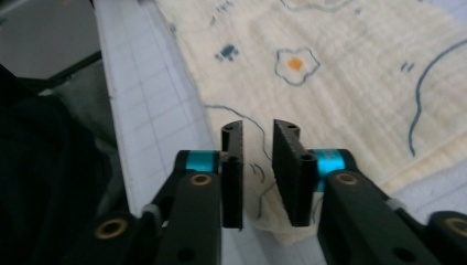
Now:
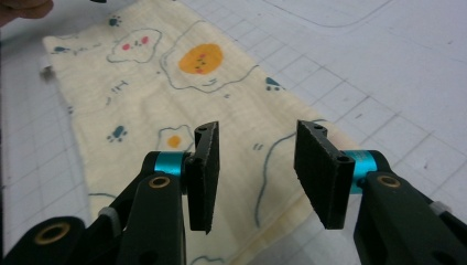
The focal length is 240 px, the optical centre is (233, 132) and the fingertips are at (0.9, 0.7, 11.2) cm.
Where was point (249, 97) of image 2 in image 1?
[389, 8]
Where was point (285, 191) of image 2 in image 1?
[454, 119]
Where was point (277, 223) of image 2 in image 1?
[434, 156]
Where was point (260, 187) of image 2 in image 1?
[413, 113]
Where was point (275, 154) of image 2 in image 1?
[434, 74]
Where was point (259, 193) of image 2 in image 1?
[412, 120]
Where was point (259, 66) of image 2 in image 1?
out of view
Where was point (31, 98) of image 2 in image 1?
[126, 20]
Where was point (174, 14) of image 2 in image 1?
out of view
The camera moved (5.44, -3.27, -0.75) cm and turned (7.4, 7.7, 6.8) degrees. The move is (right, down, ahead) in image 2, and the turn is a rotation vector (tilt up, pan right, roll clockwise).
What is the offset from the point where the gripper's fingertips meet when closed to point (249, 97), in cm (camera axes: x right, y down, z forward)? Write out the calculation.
Same point in image 1: (389, 8)
Lens distortion: small
Without the rotation = (389, 8) rotated by (-7.4, -7.7, -6.8) degrees = (328, 38)
Shift in x = 328 - 249 = 79 px
Pixels from centre = 328 - 233 = 95 px
Depth = (focal length * move right - pixels from centre * move ahead) / shift = (240 * 5.44 - 95 * (-0.75)) / 79 = (1305.6 - (-71.25)) / 79 = 1376.85 / 79 = 17.4 cm
Right of the camera = (x - centre x) * depth / focal length = (249 - 233) * 17.4 / 240 = 1.2 cm
Down from the camera = (y - centre y) * depth / focal length = (97 - 132) * 17.4 / 240 = -2.5 cm
Offset = (right, down, depth) - fingertips = (1.2, -2.5, 17.4) - (0.9, 0.7, 11.2) = (0.3, -3.2, 6.2) cm
Between the fingers? no
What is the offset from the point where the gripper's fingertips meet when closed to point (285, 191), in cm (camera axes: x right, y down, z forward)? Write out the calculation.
Same point in image 1: (454, 119)
Lens distortion: small
Without the rotation = (454, 119) rotated by (-7.4, -7.7, -6.8) degrees = (399, 128)
Shift in x = 399 - 285 = 114 px
Pixels from centre = 399 - 233 = 166 px
Depth = (focal length * move right - pixels from centre * move ahead) / shift = (240 * 5.44 - 166 * (-0.75)) / 114 = (1305.6 - (-124.5)) / 114 = 1430.1 / 114 = 12.5 cm
Right of the camera = (x - centre x) * depth / focal length = (285 - 233) * 12.5 / 240 = 2.7 cm
Down from the camera = (y - centre y) * depth / focal length = (191 - 132) * 12.5 / 240 = 3.1 cm
Offset = (right, down, depth) - fingertips = (2.7, 3.1, 12.5) - (0.9, 0.7, 11.2) = (1.8, 2.4, 1.3) cm
Between the fingers? no
